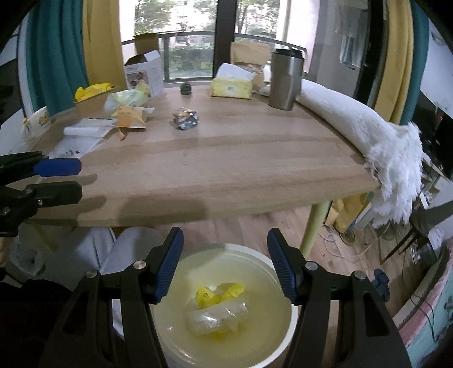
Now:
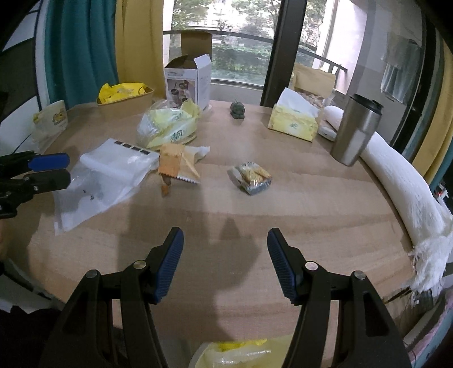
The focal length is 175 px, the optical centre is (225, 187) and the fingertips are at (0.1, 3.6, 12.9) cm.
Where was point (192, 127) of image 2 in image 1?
[143, 99]
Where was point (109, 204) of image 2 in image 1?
[84, 154]
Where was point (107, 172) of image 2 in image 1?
[81, 133]
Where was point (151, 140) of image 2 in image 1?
[113, 112]
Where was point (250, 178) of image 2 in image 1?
[179, 115]
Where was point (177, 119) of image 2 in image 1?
[132, 96]
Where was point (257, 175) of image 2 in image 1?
[185, 113]
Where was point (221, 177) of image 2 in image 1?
[164, 125]
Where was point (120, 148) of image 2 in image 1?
[91, 120]
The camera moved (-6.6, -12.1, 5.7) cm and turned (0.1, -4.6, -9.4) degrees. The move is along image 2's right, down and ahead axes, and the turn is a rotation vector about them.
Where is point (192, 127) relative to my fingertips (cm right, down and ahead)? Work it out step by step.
Match in image 1: (143, 99)
Lens distortion: too large to triangulate
Depth ≈ 27.8 cm
Right of the camera ≈ -5.5 cm
Down from the camera ≈ -10.1 cm
From the fingertips = (right, down, depth) - fingertips = (-5.5, -10.1, 27.8) - (0.1, 3.6, 12.9) = (-5.6, -13.7, 14.9) cm
Between the fingers? no
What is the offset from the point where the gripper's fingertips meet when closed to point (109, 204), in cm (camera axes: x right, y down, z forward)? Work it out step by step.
Match in image 1: (84, 154)
Lens distortion: too large to triangulate
Depth ≈ 19.5 cm
Right of the camera ≈ -15.3 cm
Down from the camera ≈ 2.3 cm
From the fingertips = (right, down, depth) - fingertips = (-15.3, 2.3, 19.5) - (0.1, 3.6, 12.9) = (-15.4, -1.3, 6.6) cm
Between the fingers? no
